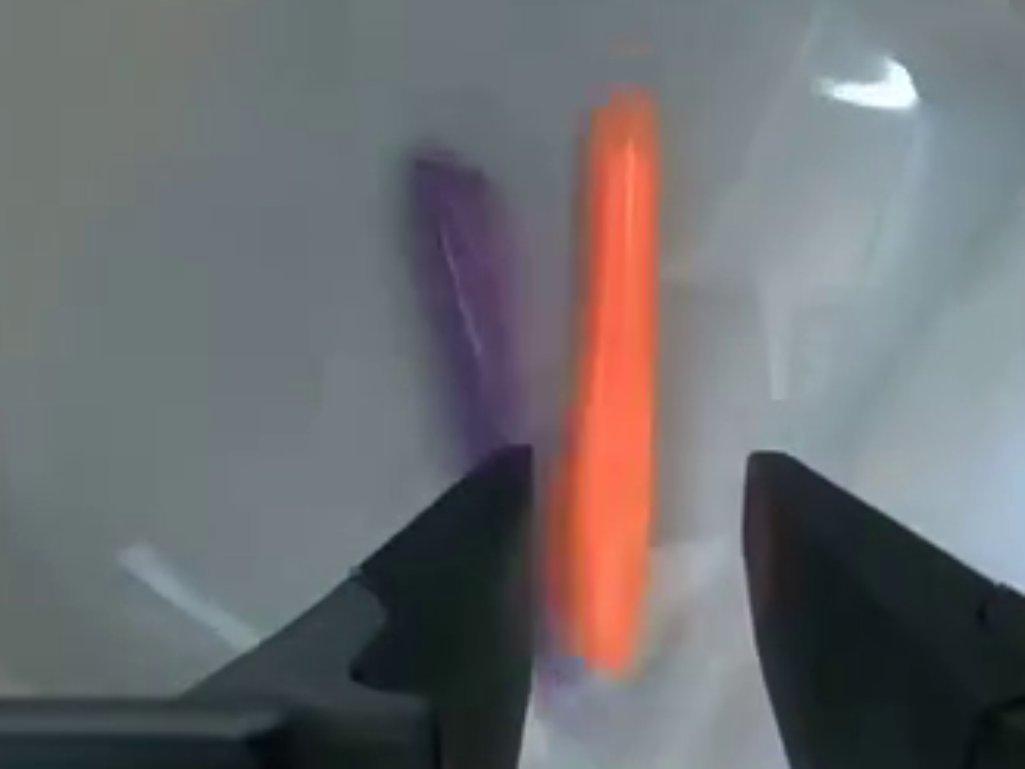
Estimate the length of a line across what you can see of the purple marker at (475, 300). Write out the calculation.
Physical size ≈ 1.4 cm
Edges: (422, 311), (514, 293)
Size in the image = √((514 - 422)² + (311 - 293)²) = 94 px
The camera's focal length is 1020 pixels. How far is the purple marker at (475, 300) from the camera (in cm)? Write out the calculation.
Distance from the camera = focal length × physical size / size in the image = 1020 × 1.4 / 94 = 15.2 cm
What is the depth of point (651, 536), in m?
0.156
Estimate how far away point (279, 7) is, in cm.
14.5
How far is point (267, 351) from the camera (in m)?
0.150
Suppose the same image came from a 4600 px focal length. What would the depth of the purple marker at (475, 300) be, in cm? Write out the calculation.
Distance from the camera = focal length × physical size / size in the image = 4600 × 1.4 / 94 = 68.5 cm
